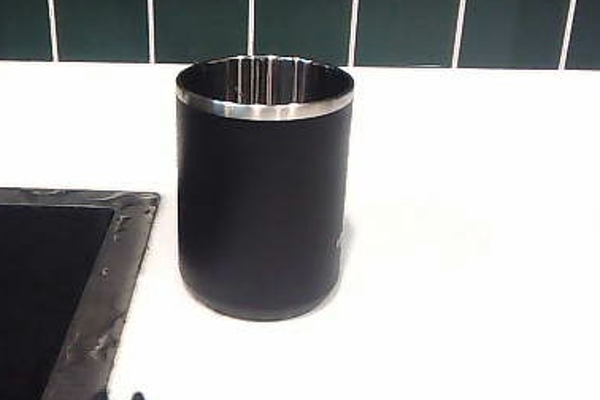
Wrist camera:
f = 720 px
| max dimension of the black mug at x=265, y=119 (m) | 0.134 |
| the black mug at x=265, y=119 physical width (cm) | 7.9 |
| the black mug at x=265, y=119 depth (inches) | 12.1 |
